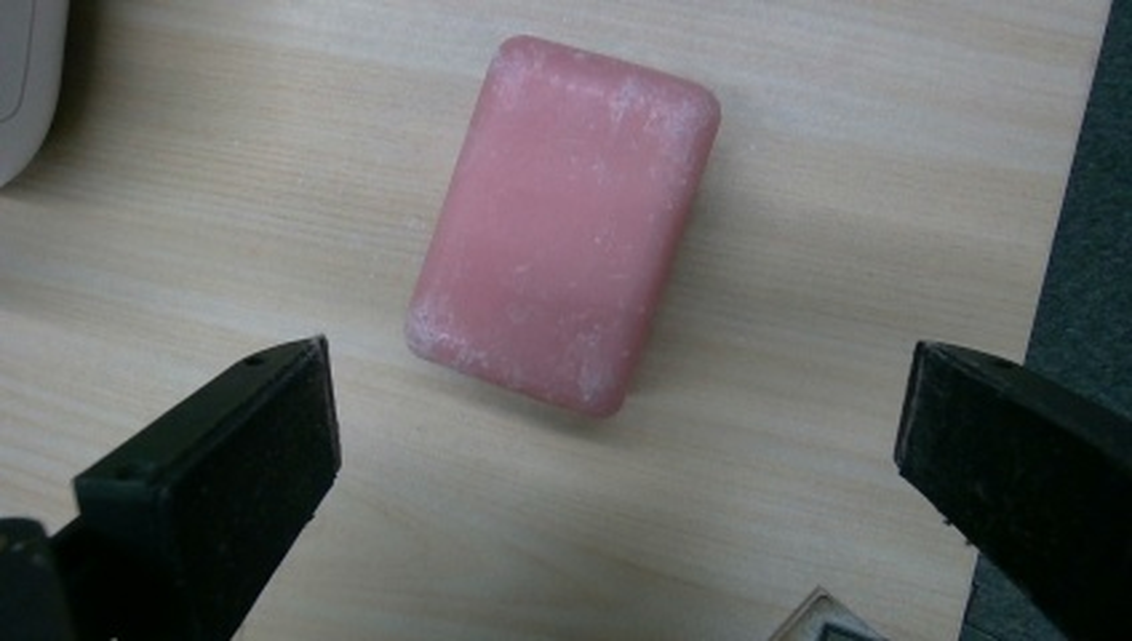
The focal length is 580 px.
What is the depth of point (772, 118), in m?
0.148
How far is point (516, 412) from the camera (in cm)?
15.8
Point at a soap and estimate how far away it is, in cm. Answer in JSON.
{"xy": [567, 223], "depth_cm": 12.5}
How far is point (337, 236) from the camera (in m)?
0.163
